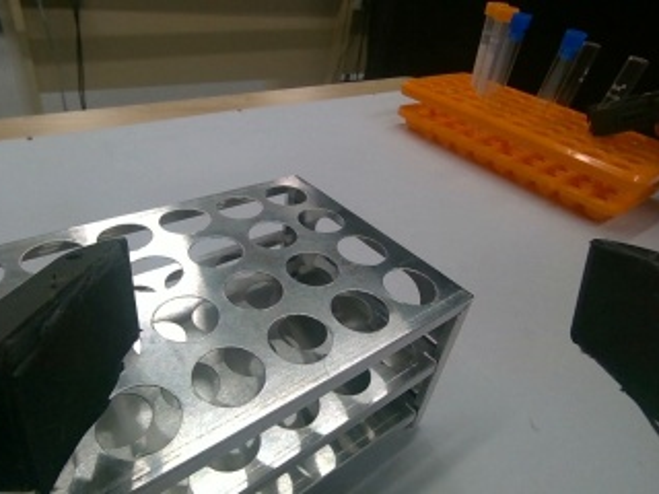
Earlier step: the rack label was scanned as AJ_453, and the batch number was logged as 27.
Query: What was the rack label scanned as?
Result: AJ_453
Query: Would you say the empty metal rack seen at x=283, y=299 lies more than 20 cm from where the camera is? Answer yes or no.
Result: no
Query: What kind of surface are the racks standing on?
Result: They are standing on a flat, pale white or light grey tabletop.
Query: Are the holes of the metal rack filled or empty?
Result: The holes of the metal rack that are in view are empty.
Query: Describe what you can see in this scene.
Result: A shiny metal rack with rows of round holes stands in the foreground between two black gripper fingers. Further back on the right is an orange rack holding several clear tubes, some with blue or orange caps. A dark object also reaches in over the orange rack from the right edge.
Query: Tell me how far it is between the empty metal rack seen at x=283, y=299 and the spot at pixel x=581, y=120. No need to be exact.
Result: 43 cm
